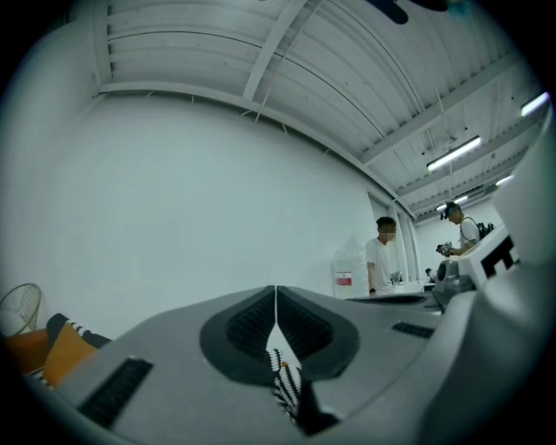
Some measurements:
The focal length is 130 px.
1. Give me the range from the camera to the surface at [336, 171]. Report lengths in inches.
Measured from the camera, the surface at [336, 171] is 66.3 inches away.
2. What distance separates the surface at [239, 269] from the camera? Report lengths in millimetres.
The surface at [239, 269] sits 740 millimetres from the camera.
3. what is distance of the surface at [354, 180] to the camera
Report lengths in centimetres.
The surface at [354, 180] appears at a camera distance of 192.5 centimetres.
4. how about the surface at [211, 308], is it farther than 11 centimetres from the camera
Nope.
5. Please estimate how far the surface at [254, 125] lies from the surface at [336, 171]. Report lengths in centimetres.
The Euclidean distance from the surface at [254, 125] to the surface at [336, 171] measures 122.4 centimetres.
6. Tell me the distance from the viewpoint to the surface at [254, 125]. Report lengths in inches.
The depth of the surface at [254, 125] is 46.5 inches.
